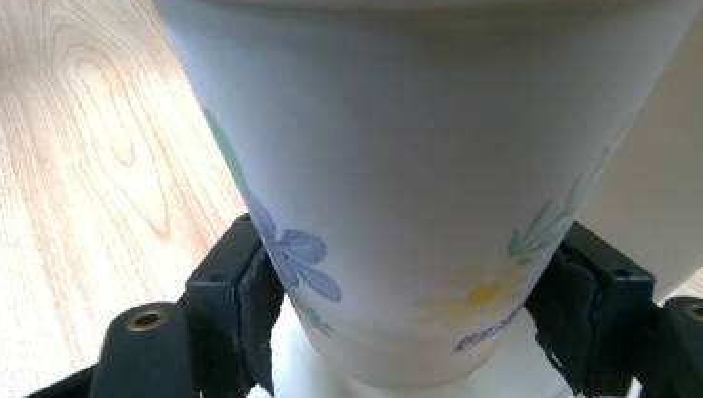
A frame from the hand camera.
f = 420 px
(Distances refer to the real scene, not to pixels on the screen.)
Measure the straight-line distance from the point at (545,362) to the point at (309,128).
Answer:
0.111 m
Estimate the real-world distance between the point at (591,252) and the point at (321,313).
Answer:
0.051 m
What's the distance to the point at (591,252) from the camera position?
Answer:
0.075 m
Next: the point at (580,250) or the point at (4,143), which is closer to the camera?
Answer:
The point at (580,250)
What's the spatial distance between the point at (580,250) and the point at (4,143)?
Answer:
0.244 m
Tell me how far into the scene the point at (321,313) sits, measured from the camera.
Answer:
0.071 m
Please verify whether the lens is less than 0.091 m from the point at (309,128).
Answer:
Yes
Depth estimate for the point at (545,362), please.
Answer:
0.117 m
